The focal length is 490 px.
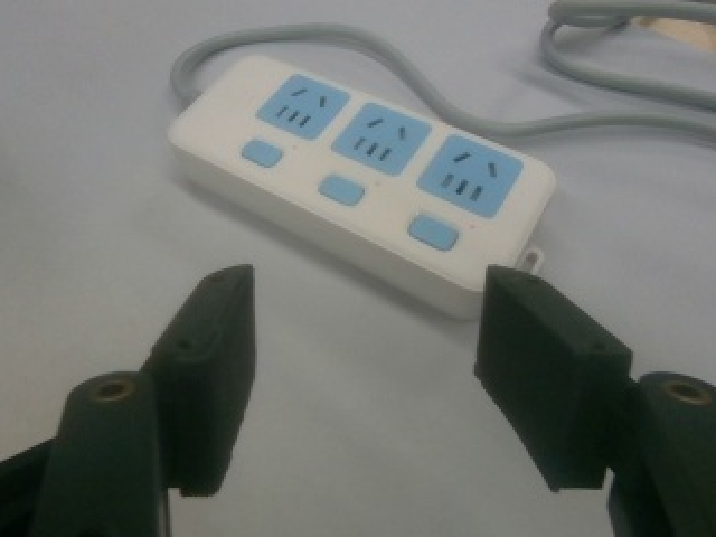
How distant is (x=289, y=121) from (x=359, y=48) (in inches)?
3.91

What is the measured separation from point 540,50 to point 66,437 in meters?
0.31

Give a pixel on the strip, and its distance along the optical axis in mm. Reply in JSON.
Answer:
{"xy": [361, 182], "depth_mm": 205}

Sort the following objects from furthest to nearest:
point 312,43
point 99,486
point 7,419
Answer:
point 312,43 → point 7,419 → point 99,486

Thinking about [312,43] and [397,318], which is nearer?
[397,318]

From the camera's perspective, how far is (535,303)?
85mm

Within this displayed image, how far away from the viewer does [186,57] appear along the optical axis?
0.28 metres

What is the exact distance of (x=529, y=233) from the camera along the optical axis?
0.630 feet

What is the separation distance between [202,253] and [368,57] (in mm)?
155

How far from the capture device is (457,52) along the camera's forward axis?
11.30 inches

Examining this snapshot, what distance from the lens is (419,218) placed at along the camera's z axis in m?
0.20

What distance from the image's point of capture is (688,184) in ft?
0.78

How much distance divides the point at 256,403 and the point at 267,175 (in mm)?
96

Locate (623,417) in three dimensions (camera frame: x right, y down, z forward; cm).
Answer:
(3.8, 2.1, 7.2)

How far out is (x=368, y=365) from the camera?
19.7 cm

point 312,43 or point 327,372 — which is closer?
point 327,372

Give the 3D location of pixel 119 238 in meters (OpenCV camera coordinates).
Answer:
(-0.116, -0.015, 0.228)

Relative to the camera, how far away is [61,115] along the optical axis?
27.0 cm
